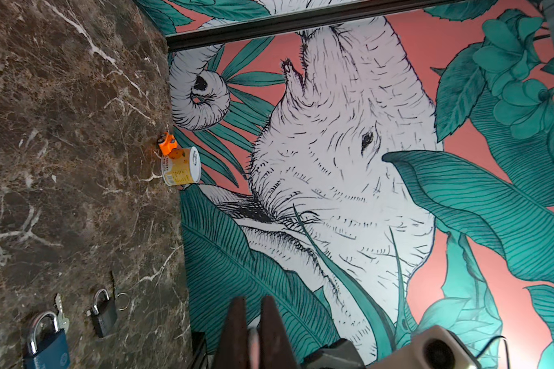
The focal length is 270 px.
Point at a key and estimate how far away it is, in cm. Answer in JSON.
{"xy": [62, 319], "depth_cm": 29.1}
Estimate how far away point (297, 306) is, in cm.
68.7
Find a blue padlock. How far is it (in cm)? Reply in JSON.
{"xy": [46, 363], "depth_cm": 25.3}
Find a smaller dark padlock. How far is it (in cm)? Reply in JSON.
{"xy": [103, 310], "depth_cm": 34.1}
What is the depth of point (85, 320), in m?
0.324
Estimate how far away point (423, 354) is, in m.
0.220
